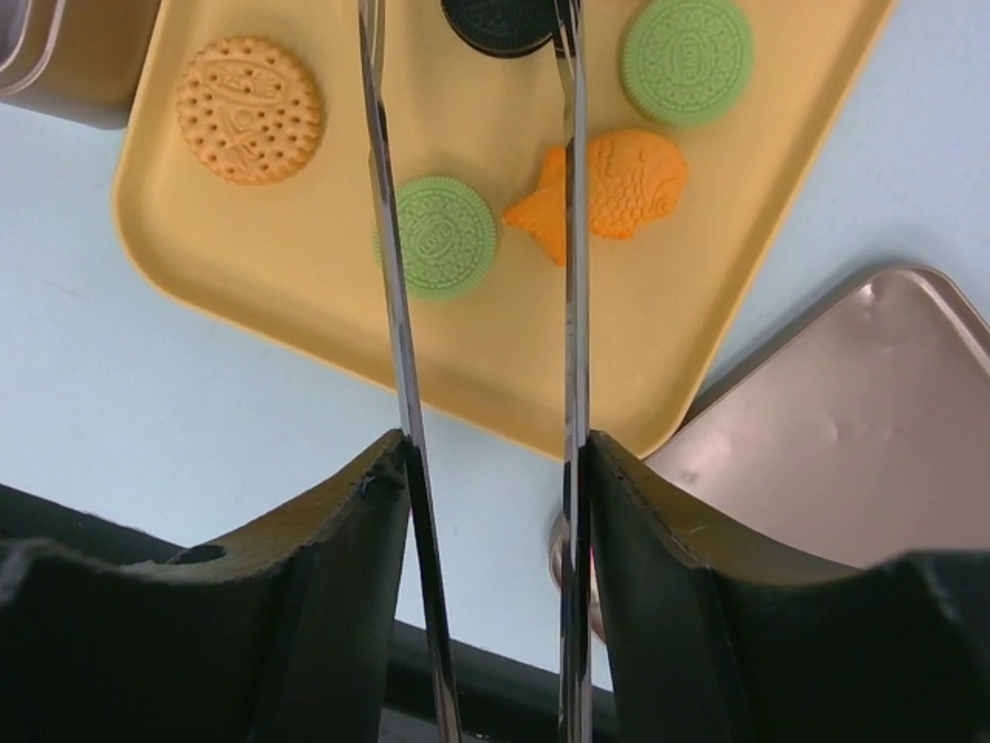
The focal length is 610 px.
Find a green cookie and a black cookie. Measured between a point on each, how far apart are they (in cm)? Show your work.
Green cookie: pixel (686, 59), depth ~ 20.1 cm
Black cookie: pixel (503, 23), depth ~ 19.8 cm
Difference across the image ~ 6.2 cm
Depth difference = 20.1 - 19.8 = 0.3 cm
Straight-line distance = sqrt(difference across the image**2 + depth difference**2) = sqrt(6.2**2 + 0.3**2) = 6.2 cm
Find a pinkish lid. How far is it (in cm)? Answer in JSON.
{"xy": [836, 418], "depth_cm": 23.4}
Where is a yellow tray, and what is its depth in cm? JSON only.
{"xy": [279, 263], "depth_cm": 22.6}
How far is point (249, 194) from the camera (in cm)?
22.0
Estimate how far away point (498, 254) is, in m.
0.223
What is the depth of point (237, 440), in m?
0.245
